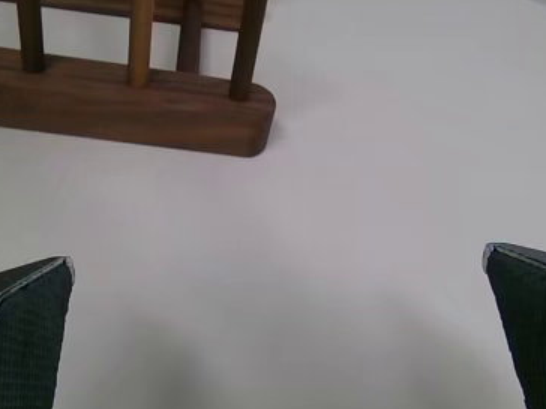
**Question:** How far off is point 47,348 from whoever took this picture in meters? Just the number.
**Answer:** 0.085

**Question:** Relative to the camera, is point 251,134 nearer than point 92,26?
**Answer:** Yes.

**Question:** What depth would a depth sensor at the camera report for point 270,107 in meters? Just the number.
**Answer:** 0.217

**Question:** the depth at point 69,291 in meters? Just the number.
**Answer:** 0.097

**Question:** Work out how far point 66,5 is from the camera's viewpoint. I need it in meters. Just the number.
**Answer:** 0.284

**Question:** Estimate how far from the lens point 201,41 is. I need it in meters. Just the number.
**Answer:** 0.280

